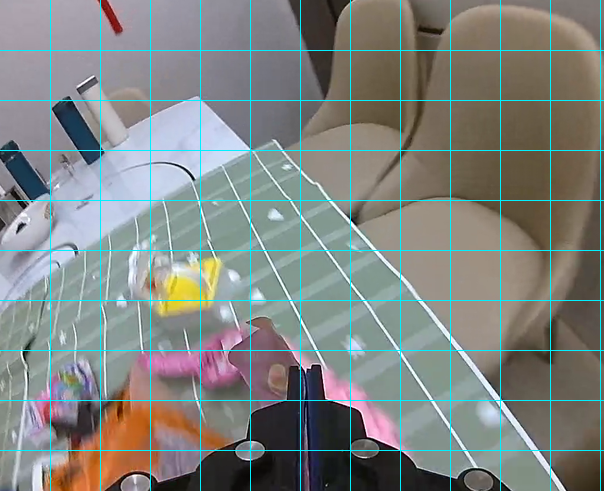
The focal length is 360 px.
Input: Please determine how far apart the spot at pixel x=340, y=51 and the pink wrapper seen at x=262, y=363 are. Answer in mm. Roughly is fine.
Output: 1207 mm
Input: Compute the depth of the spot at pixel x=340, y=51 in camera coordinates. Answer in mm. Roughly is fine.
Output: 1113 mm
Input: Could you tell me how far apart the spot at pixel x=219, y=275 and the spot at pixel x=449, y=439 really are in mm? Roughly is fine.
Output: 226 mm
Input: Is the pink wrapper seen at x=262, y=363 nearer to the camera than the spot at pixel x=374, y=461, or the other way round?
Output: the spot at pixel x=374, y=461
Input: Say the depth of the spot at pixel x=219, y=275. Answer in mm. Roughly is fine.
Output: 315 mm
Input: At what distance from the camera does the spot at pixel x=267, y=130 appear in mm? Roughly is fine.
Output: 2011 mm
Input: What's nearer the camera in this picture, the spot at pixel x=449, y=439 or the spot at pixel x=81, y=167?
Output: the spot at pixel x=449, y=439
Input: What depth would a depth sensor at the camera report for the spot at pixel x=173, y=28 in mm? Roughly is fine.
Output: 1493 mm
